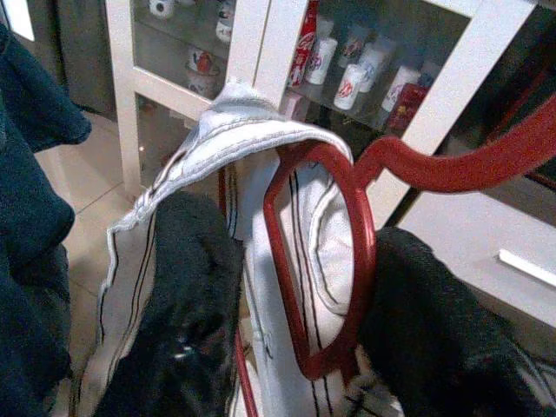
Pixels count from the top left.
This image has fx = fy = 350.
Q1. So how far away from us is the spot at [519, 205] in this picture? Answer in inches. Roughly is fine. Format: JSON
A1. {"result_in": 25}

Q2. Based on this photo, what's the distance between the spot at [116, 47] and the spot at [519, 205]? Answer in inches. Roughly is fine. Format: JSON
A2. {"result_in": 34}

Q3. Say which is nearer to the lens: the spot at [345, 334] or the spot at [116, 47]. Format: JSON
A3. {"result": "spot at [345, 334]"}

